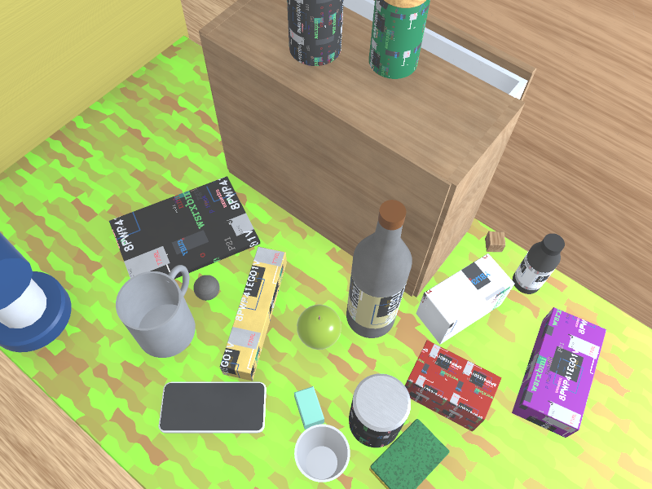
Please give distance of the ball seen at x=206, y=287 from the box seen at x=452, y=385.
38.7 cm
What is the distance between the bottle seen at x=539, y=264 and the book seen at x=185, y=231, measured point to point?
55.8 cm
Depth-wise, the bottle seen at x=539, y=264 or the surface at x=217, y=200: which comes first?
The bottle seen at x=539, y=264
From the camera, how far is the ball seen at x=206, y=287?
91.1 cm
